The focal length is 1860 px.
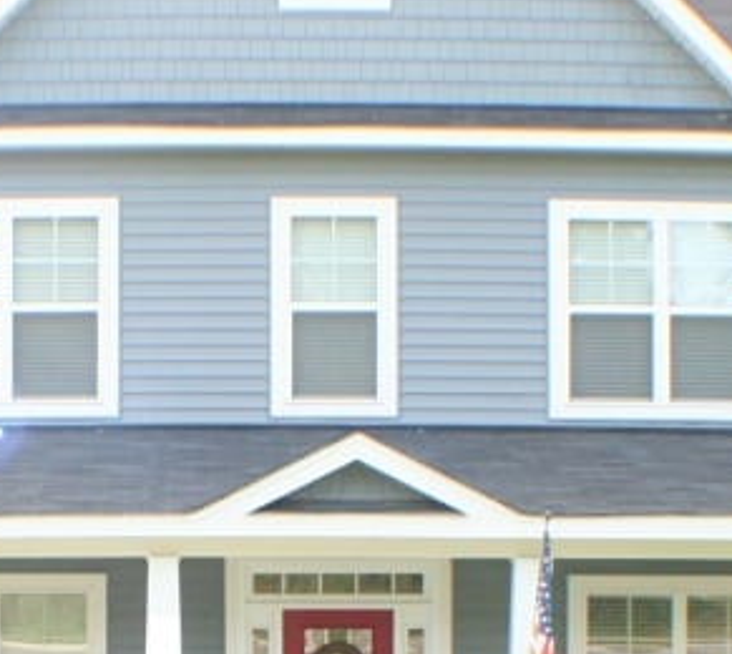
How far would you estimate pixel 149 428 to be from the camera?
15160 millimetres

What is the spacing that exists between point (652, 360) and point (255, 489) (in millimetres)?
4170

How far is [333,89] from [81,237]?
8.01ft

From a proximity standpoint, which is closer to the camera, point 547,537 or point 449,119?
point 547,537

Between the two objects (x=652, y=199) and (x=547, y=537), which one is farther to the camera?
(x=652, y=199)

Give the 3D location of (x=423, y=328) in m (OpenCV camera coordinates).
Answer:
(0.48, 0.01, 15.43)

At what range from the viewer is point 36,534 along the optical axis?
12996mm

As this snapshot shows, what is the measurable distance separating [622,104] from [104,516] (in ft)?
19.2

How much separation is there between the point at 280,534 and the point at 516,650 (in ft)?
6.35

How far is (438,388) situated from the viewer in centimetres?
1539

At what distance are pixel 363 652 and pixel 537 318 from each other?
10.2 ft

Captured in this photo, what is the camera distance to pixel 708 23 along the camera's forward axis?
53.8ft

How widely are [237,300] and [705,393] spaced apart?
4002 mm

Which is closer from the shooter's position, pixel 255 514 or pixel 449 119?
pixel 255 514

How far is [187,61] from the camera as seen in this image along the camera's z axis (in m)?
15.7

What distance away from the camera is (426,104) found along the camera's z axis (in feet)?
51.4

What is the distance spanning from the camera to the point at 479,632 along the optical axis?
1516cm

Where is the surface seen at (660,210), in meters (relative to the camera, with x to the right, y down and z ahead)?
(2.45, -0.97, 15.61)

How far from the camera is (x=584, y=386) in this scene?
51.0 feet

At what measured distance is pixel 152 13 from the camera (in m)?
15.7

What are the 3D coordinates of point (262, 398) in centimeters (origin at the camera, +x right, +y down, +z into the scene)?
(-85, 59, 1525)
